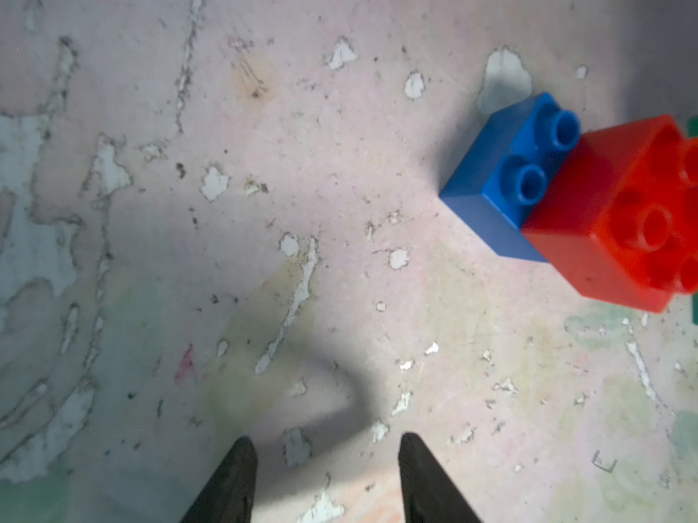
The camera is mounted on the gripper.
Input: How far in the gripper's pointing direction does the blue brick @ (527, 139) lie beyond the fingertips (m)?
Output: 0.025 meters
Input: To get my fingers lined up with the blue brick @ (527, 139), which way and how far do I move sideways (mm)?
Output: Right 52 millimeters
